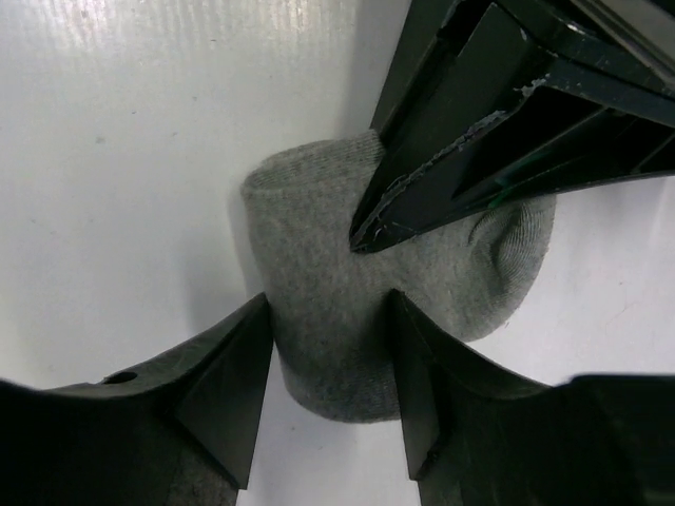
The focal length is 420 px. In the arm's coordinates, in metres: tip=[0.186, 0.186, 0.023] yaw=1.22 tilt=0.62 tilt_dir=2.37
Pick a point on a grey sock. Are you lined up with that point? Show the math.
Grey sock: pixel (469, 271)
Spot straight below the gripper: (331, 302)
Gap right in the picture ≈ 0.049 m
Gap up in the picture ≈ 0.009 m
Picture right, in the arm's axes = (cos(yaw), sin(yaw)) = (cos(1.22), sin(1.22)) = (0.344, 0.939)
Picture up, in the arm's axes = (-sin(yaw), cos(yaw)) = (-0.939, 0.344)
Move = gap right × picture right + gap up × picture up = 0.049 × (0.344, 0.939) + 0.009 × (-0.939, 0.344) = (0.008, 0.049) m
Goal = tip + move = (0.186, 0.186) + (0.008, 0.049) = (0.194, 0.235) m
Distance to move = √(0.008² + 0.049²) = 0.050 m
Lined up (within 0.02 m)? 0.050 ≥ 0.02, so no
